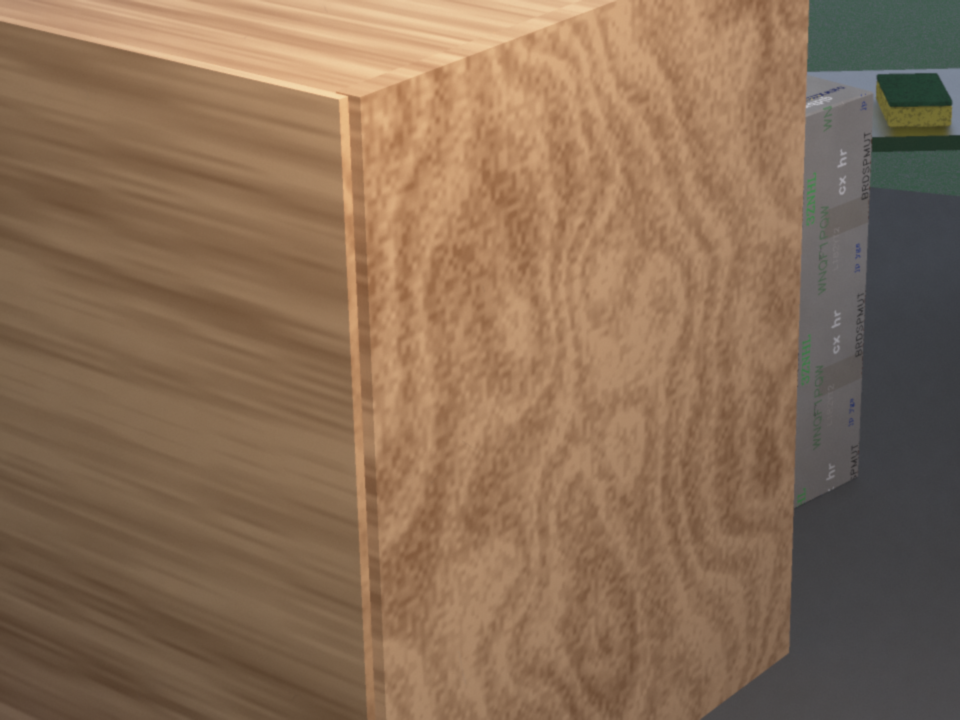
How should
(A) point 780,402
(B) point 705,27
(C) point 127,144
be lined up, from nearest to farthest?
(C) point 127,144 < (B) point 705,27 < (A) point 780,402

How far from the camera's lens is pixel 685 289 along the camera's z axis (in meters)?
0.814

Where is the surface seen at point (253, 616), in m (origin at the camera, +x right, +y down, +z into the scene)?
(-0.068, 0.076, 0.758)

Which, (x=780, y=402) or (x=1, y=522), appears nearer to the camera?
(x=1, y=522)

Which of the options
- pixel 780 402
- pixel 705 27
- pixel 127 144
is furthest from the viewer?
pixel 780 402

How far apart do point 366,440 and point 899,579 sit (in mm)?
340

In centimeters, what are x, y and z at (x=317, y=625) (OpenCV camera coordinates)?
(-4.7, 7.7, 74.1)

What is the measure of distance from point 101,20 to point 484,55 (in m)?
0.119

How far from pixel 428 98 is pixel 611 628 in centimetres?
21.8

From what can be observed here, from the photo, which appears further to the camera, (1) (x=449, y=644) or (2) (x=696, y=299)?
(2) (x=696, y=299)

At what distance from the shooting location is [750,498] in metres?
0.880

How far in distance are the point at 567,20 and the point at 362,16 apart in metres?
0.060

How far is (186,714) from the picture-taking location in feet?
2.608

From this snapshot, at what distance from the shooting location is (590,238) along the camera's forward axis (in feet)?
2.510

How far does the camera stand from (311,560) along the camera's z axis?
73.3 cm

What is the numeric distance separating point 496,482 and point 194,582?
3.84 inches

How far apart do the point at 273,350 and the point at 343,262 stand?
0.043 meters

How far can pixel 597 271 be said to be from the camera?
0.772 metres

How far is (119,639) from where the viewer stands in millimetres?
804

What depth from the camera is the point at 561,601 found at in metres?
0.800

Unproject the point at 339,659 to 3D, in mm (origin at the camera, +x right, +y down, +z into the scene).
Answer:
(-41, 87, 739)

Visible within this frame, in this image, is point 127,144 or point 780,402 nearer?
point 127,144

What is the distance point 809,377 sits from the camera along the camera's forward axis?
1017 mm
